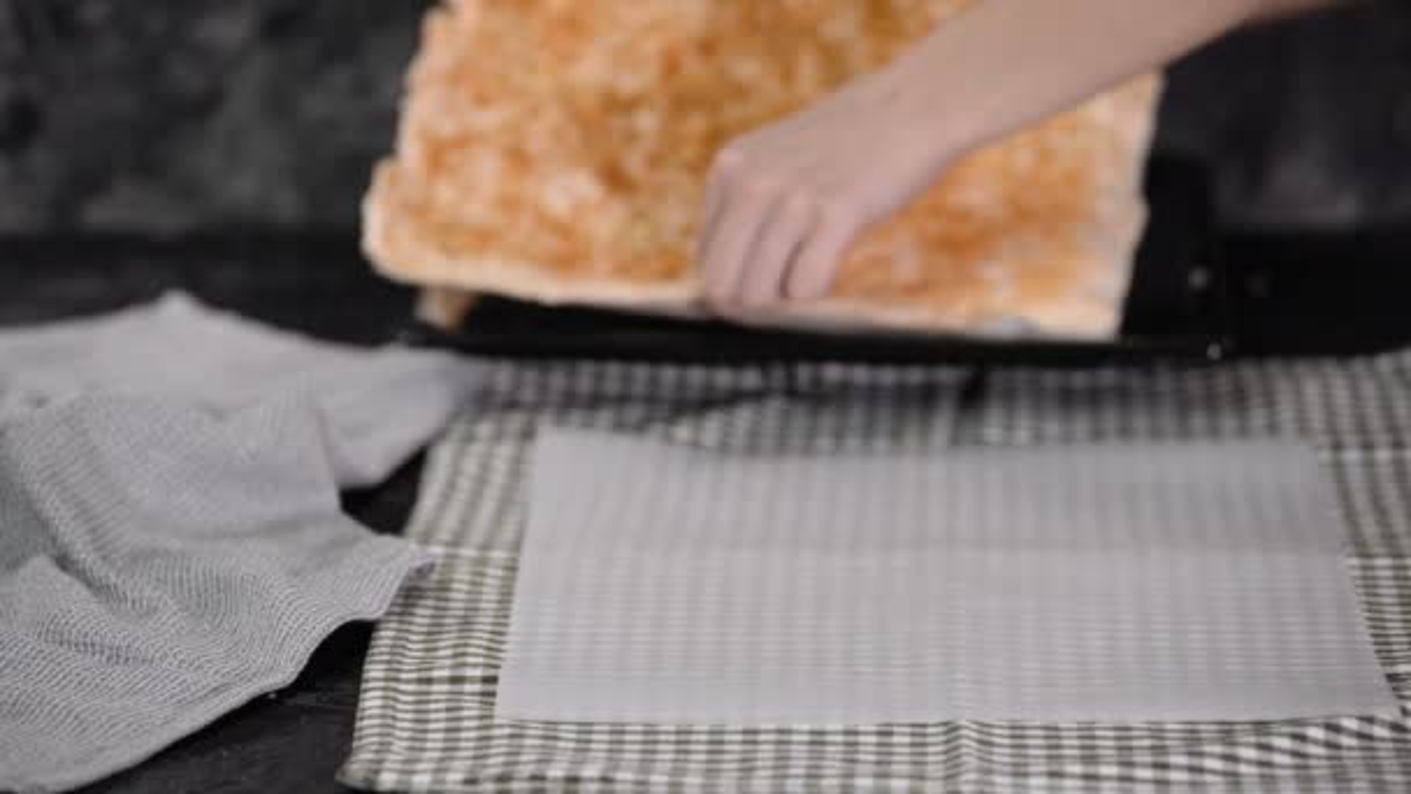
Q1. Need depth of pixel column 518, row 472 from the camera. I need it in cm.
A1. That's 140.5 cm.

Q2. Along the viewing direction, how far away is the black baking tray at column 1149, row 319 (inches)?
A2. That's 56.3 in.

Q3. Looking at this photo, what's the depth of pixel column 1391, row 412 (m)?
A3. Depth: 1.422 m.

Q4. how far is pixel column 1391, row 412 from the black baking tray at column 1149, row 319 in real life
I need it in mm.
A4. Approximately 128 mm.

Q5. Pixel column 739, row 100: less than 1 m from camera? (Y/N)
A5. N

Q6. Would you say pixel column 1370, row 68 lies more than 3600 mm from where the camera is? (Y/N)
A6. N

